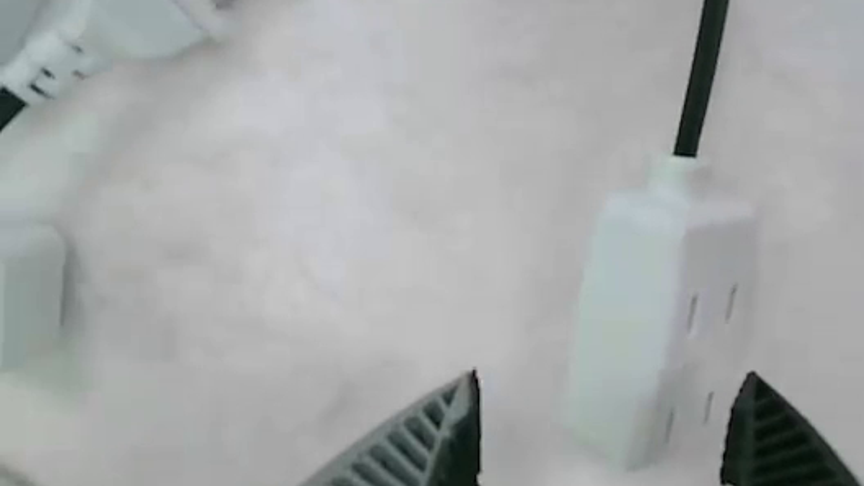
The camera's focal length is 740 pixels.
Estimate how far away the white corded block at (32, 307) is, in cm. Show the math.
True span ≈ 2.8 cm
Opposite edges: (32, 225), (32, 355)
Span in the image = 355 − 225 = 130 px
Depth = focal length × true span / span in the image = 740 × 2.8 / 130 = 15.9 cm
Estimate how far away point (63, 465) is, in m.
0.182
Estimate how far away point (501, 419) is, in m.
0.169
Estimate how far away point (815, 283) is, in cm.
15.4
